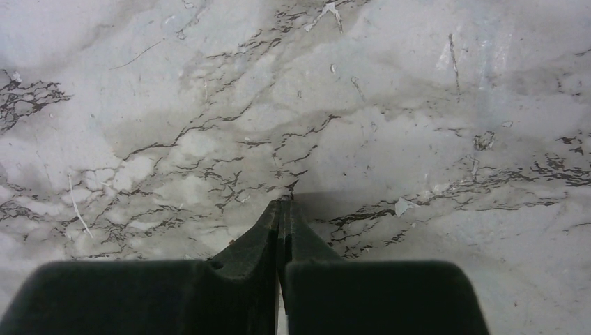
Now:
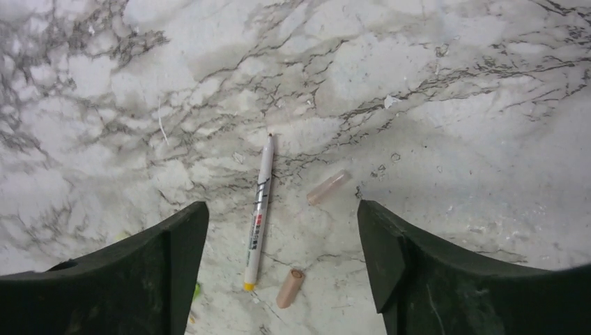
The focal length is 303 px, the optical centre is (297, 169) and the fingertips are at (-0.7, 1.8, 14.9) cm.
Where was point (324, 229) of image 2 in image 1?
out of view
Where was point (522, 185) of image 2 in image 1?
[586, 325]
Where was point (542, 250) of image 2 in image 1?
out of view
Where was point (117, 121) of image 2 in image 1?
[15, 202]
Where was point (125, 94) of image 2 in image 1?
[19, 168]
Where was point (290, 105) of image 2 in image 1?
[257, 201]
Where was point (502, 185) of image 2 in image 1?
[559, 323]
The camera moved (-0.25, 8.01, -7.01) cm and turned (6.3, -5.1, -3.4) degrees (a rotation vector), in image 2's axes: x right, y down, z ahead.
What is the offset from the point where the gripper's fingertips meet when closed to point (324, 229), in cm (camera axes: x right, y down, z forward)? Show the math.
Match in image 1: out of view, so can't triangulate
Depth by eye: about 22.9 cm
Right of the camera = (x - centre x) * depth / focal length = (324 - 297) * 22.9 / 303 = 2.0 cm
Down from the camera = (y - centre y) * depth / focal length = (229 - 169) * 22.9 / 303 = 4.5 cm
Offset = (right, down, depth) - fingertips = (2.0, 4.5, 22.9) - (-0.7, 1.8, 14.9) = (2.7, 2.7, 8.0) cm
Between the fingers? no
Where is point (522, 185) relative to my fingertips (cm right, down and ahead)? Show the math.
Match in image 1: (586, 325)
Lens distortion: small
Without the rotation = (586, 325) rotated by (-6.3, 5.1, 3.4) degrees = (655, 410)
Parallax in y = 410 - 185 = 225 px
Pixels from centre = 410 - 169 = 241 px
Depth = (focal length * move down - pixels from centre * move ahead) / parallax = (303 * 8.01 - 241 * (-7.01)) / 225 = (2427.03 - (-1689.41)) / 225 = 4116.44 / 225 = 18.3 cm
Right of the camera: about 13.8 cm
Down from the camera: about 1.0 cm
Offset = (right, down, depth) - fingertips = (13.8, 1.0, 18.3) - (-0.7, 1.8, 14.9) = (14.5, -0.8, 3.4) cm
Between the fingers? no
